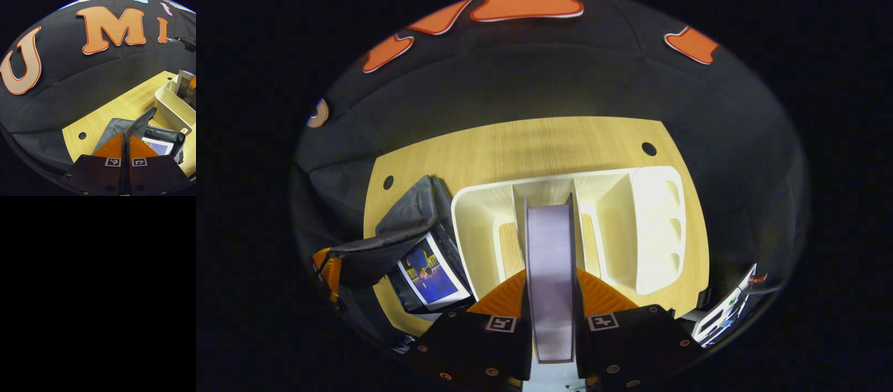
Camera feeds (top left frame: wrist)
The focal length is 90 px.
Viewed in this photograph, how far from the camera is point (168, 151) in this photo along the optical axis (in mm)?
194

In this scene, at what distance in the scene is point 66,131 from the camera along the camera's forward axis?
563mm

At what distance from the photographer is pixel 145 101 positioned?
512 mm

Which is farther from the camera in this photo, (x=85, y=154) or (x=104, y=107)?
(x=104, y=107)

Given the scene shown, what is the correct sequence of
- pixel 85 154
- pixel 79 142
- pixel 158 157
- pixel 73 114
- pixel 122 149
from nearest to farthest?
pixel 158 157 → pixel 122 149 → pixel 85 154 → pixel 79 142 → pixel 73 114

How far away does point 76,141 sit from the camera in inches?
18.60

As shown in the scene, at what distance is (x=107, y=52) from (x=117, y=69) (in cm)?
13.8

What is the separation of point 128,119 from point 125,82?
0.29 meters

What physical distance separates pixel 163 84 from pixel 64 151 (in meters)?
0.99

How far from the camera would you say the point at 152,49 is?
16.95 inches

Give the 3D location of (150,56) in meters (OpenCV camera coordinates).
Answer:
(0.350, -0.349, 0.476)

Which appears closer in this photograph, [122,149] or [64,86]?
[122,149]

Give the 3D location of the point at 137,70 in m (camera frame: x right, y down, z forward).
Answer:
(0.258, -0.220, 0.524)

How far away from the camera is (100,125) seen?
0.50 m

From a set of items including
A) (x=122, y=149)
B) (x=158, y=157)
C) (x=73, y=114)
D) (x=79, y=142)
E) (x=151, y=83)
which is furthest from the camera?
(x=151, y=83)

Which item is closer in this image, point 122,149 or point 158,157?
point 158,157

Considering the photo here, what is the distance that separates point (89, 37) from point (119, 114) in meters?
0.49

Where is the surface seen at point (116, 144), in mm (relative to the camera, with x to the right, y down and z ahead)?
(21, 71, 99)

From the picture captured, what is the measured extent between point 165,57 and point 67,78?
82.6cm

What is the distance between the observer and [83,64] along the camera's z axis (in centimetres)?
35.7

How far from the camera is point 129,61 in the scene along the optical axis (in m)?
0.45

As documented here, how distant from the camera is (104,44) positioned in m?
0.32

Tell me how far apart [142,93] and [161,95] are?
23.5cm
